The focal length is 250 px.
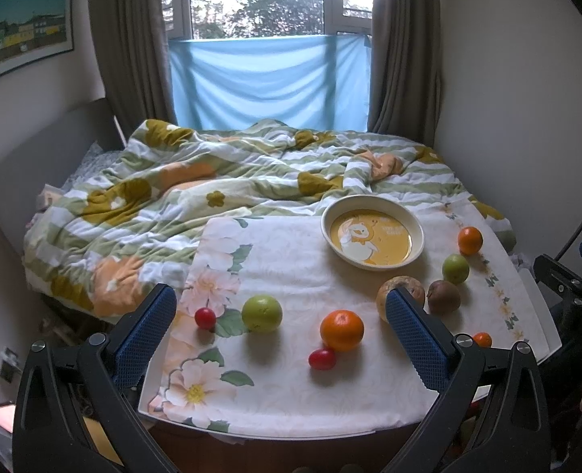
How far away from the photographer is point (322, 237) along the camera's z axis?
0.469 metres

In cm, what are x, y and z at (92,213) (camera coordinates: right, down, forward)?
(-75.0, -7.2, 72.2)

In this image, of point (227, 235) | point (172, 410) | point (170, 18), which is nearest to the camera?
point (172, 410)

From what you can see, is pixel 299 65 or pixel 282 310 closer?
pixel 282 310

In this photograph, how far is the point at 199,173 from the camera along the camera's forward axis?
3.063ft

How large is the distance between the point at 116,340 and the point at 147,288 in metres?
0.644

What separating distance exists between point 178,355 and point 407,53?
1705 millimetres

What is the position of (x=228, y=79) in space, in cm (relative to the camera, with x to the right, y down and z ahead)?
(-39.7, -99.2, 132.0)

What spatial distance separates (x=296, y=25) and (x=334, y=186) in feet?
3.724

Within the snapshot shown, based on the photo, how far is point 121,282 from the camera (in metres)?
0.608

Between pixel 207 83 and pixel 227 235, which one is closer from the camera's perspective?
pixel 227 235

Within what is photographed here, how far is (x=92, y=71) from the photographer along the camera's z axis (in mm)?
935

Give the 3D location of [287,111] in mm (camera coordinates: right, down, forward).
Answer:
(-20, -815, 1490)

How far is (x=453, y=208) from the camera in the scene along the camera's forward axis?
530 mm

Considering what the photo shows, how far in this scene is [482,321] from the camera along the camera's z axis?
0.309 m

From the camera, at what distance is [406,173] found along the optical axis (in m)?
1.005

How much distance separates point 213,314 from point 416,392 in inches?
11.91

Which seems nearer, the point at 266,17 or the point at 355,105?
the point at 266,17

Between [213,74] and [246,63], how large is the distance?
222 mm

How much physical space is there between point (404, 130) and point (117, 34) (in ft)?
6.355

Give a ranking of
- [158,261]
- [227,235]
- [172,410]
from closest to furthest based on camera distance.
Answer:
[172,410]
[227,235]
[158,261]

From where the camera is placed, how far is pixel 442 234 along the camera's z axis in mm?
465

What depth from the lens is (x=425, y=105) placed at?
1257 millimetres
